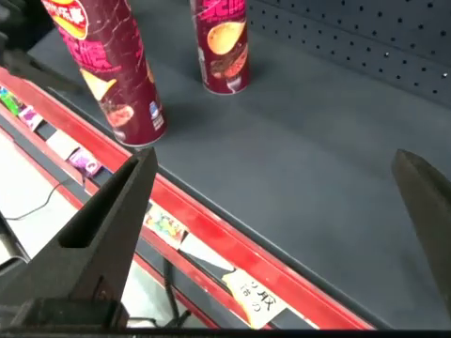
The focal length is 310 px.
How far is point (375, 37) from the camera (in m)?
0.388
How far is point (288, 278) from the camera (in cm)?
27.2
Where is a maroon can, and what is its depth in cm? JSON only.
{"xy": [95, 23], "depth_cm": 24.1}
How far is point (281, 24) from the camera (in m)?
0.463
